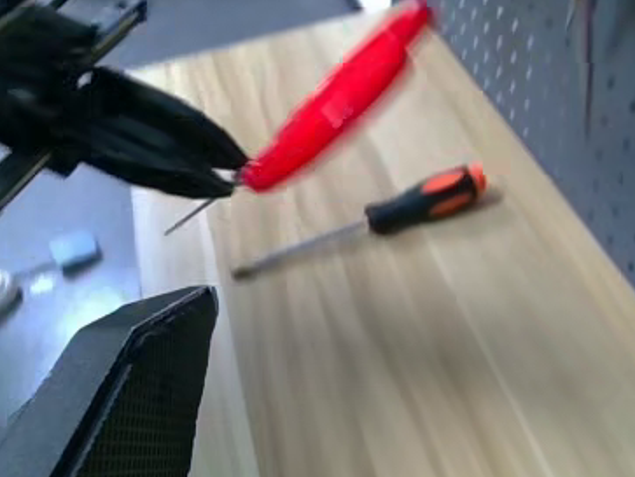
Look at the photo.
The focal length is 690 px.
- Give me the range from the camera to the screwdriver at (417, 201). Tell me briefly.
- 0.461 m or so.
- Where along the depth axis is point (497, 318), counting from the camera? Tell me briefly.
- Roughly 0.397 m.
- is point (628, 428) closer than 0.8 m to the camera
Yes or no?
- Yes.
